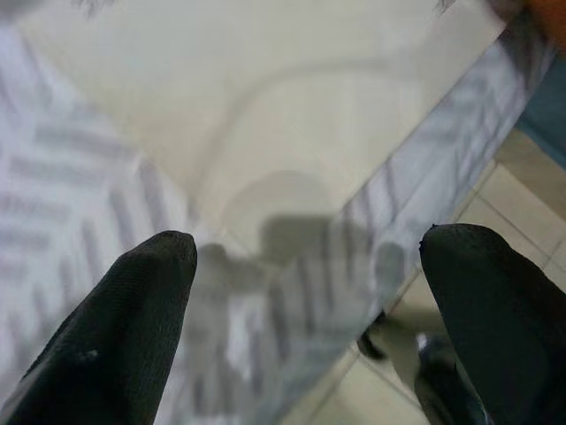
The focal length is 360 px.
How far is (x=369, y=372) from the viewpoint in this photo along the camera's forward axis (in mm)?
664

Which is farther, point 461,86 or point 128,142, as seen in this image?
point 461,86

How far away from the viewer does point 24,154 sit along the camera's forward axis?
13.0 centimetres

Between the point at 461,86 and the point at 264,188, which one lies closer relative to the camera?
the point at 264,188

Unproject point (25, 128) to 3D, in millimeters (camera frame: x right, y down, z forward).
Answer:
(-97, -31, 131)

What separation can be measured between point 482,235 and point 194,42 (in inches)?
4.90

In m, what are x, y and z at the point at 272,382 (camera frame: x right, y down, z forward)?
(-0.005, 0.072, 0.150)

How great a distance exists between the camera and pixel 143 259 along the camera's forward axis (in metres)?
0.078

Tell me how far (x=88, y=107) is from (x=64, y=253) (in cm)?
5.6

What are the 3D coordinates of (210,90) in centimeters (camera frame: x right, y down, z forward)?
(-3.0, -4.8, 14.1)

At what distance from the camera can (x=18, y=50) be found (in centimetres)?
13.3

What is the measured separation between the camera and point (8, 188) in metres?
0.128

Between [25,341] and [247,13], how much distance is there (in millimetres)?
150

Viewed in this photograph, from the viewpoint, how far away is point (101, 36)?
13.7cm

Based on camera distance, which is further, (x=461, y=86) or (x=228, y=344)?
(x=461, y=86)

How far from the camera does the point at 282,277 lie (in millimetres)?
146

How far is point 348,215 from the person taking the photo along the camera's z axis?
15.5cm

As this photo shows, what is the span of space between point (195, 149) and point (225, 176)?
1.6 cm

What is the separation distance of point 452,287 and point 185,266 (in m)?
0.069

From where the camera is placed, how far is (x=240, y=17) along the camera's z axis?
0.474 ft

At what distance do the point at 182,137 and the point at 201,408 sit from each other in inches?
4.20
